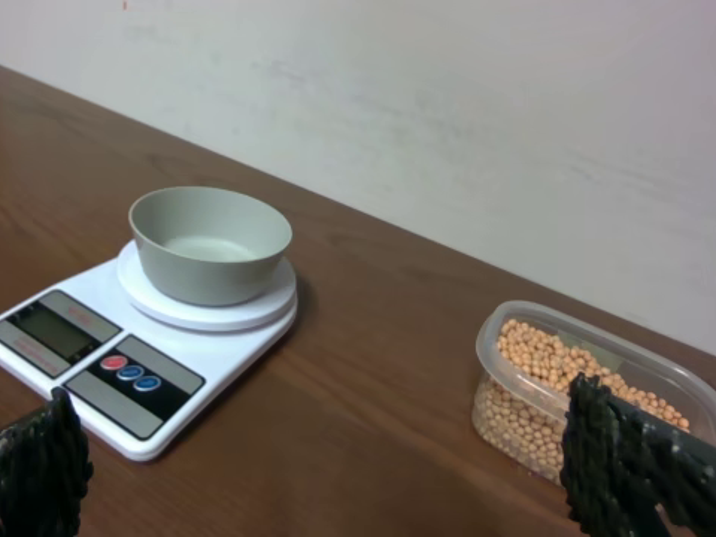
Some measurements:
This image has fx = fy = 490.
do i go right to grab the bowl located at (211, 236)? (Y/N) N
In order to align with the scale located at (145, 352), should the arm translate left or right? left
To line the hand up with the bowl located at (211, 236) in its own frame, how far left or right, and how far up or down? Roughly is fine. 9 centimeters left and 8 centimeters down
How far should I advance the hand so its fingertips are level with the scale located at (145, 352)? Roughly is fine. 20 centimeters
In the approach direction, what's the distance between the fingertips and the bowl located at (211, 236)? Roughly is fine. 32 centimeters
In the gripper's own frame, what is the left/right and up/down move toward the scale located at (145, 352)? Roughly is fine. 11 centimeters left and 11 centimeters down
